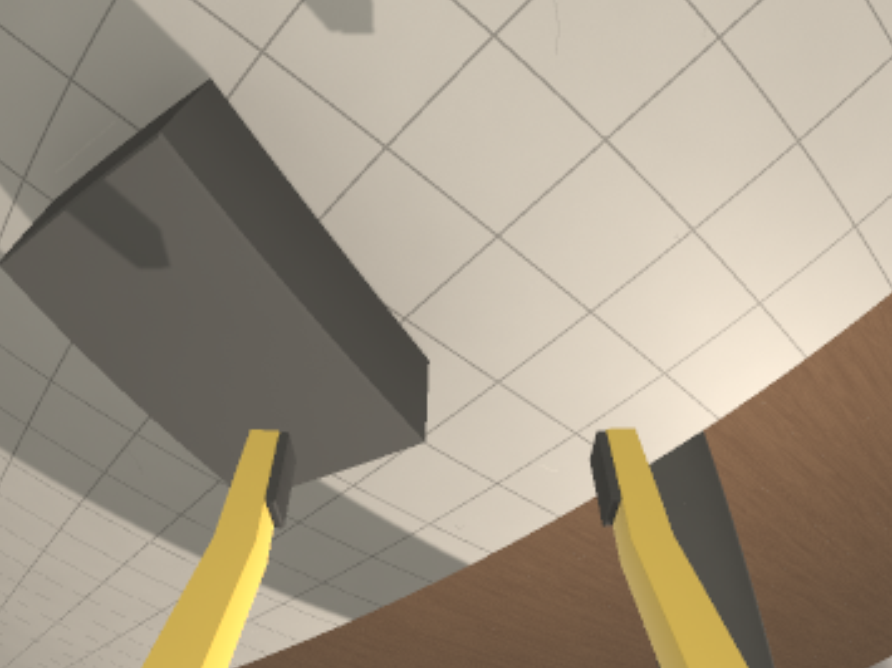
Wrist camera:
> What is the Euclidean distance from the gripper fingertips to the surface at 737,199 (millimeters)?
103 millimeters
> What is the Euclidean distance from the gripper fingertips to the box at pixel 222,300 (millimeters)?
60 millimeters
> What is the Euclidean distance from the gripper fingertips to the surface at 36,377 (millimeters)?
171 millimeters
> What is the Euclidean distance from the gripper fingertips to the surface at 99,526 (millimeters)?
231 millimeters
